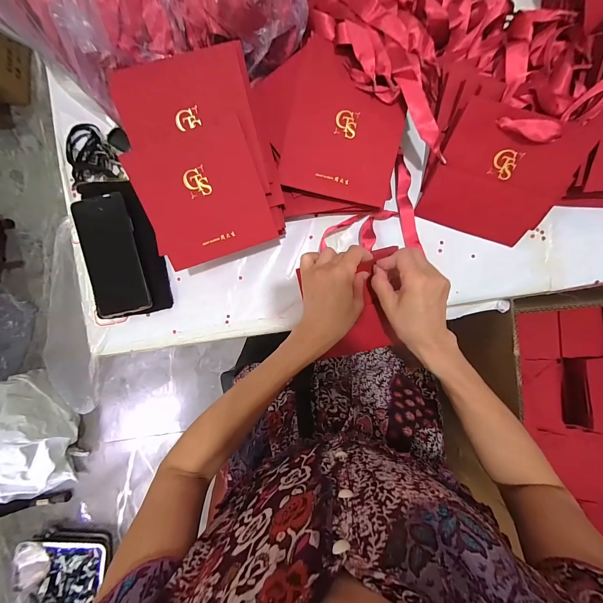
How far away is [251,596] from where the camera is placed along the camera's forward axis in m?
0.178

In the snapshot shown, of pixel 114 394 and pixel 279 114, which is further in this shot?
pixel 114 394

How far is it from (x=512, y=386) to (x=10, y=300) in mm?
1776

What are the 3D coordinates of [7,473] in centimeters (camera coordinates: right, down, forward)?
(-114.9, 67.2, 111.1)

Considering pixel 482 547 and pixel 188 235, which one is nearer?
pixel 482 547

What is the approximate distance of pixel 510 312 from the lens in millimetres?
420

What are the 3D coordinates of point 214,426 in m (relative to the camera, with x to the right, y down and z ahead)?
(-0.098, 0.141, 0.320)

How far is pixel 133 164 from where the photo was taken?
1.034 ft

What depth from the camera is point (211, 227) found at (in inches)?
13.65

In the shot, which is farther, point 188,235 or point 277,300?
point 277,300

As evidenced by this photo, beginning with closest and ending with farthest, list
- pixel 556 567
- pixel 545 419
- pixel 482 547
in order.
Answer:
pixel 482 547 → pixel 556 567 → pixel 545 419

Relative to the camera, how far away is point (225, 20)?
30.4 centimetres

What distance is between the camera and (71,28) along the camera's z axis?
0.258 metres

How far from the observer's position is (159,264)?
416mm

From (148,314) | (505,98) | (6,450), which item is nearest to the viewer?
(505,98)

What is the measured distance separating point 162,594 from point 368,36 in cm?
55.6

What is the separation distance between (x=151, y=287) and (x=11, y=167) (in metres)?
1.498

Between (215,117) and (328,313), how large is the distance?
9.82 inches

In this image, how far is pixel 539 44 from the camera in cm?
32.9

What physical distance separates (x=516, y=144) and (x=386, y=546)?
415 mm

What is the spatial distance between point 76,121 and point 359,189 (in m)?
0.433

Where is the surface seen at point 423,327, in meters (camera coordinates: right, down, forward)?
(0.137, 0.029, 0.318)

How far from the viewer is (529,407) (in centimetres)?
58.6
